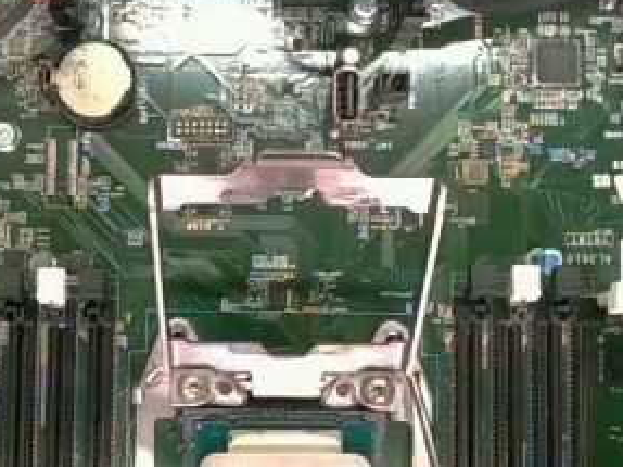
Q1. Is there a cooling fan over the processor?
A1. No, there is no fan over the processor.

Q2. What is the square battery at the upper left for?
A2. The battery at the upper left is round, not square, and coin cells like it usually keep a board's clock and settings powered.

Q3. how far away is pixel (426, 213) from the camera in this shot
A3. 22.9 cm

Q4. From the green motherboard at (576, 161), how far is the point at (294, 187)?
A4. 7.5 cm

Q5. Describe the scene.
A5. A green circuit board fills the view, with a metal CPU socket frame in the middle and a processor at the bottom edge. Dark memory slots stand on both sides, and a round coin cell battery sits at the upper left. Small chips, connectors and traces cover the rest of the board.

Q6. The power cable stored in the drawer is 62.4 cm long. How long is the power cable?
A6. The power cable is 62.4 cm long.

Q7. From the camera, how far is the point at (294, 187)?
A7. 22.7 cm

